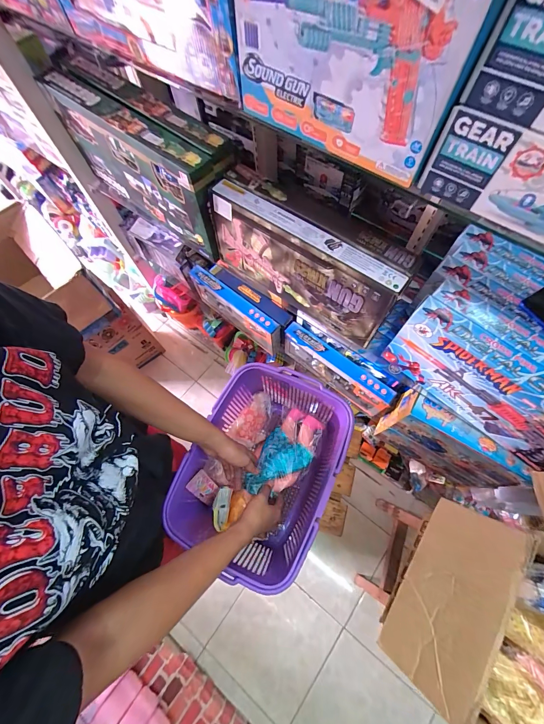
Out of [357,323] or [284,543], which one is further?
[284,543]

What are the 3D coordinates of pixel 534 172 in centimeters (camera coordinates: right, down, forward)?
(23.4, -16.9, 26.6)

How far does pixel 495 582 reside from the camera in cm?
41.7

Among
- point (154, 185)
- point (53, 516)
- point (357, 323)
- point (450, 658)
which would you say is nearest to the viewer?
point (53, 516)

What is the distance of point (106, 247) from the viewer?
1455 millimetres

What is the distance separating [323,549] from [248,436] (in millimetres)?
876

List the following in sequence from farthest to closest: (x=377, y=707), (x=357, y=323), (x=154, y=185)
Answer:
(x=377, y=707) > (x=154, y=185) > (x=357, y=323)

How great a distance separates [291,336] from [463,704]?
0.742m

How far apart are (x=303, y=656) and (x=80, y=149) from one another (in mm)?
1858

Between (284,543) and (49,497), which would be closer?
(49,497)

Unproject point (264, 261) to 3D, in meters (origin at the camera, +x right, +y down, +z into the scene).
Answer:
(-0.017, -0.227, 0.675)

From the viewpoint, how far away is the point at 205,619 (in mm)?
1174

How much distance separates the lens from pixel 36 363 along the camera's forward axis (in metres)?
0.298

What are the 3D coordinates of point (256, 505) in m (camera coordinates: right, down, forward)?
(-0.031, 0.291, 0.607)

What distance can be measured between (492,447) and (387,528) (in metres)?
0.833

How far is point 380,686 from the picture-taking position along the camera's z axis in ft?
3.497

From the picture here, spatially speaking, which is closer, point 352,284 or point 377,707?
point 352,284

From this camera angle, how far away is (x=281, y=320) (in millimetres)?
901

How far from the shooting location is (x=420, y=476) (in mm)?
1170

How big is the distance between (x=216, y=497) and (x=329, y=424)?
0.329 m

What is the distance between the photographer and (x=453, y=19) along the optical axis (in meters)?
0.223

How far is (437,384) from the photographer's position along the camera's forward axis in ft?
2.038

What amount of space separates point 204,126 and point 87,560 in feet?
2.524
